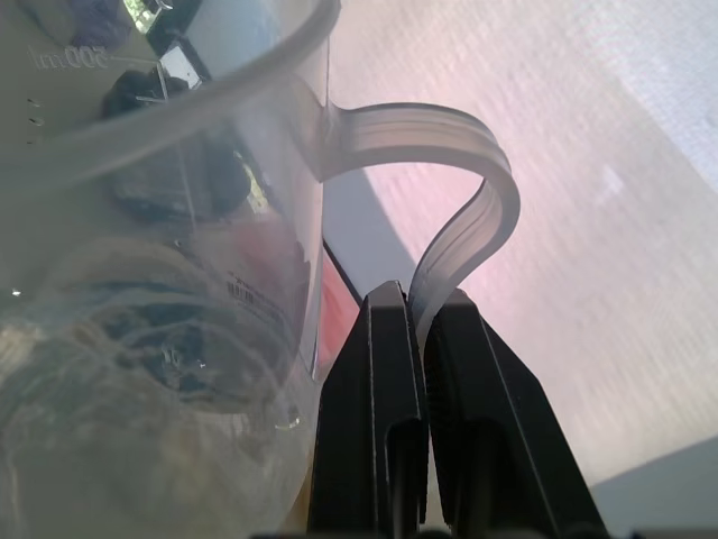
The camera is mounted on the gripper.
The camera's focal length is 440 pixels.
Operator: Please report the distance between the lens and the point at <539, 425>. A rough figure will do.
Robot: It's 62 mm away.
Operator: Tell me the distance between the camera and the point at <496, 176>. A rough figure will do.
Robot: It's roughly 75 mm from the lens.
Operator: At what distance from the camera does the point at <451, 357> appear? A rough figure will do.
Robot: Roughly 70 mm.
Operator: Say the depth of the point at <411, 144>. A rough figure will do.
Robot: Maybe 75 mm.
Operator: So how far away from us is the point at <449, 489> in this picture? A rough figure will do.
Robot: It's about 67 mm away.
